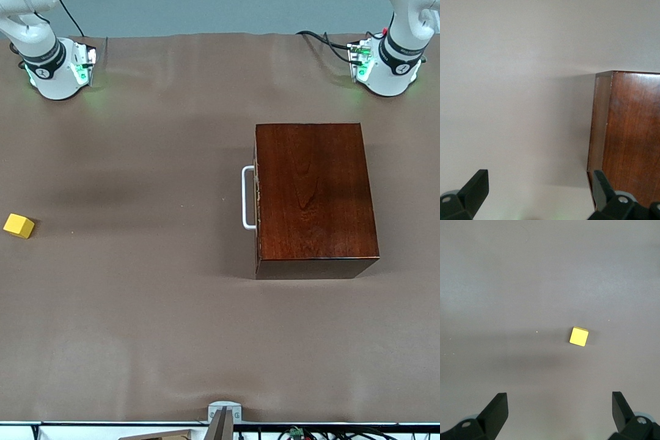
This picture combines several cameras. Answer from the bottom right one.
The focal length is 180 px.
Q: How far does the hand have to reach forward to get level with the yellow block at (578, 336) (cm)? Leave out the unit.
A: 39.3
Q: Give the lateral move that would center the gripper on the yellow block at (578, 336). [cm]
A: 3.6 right
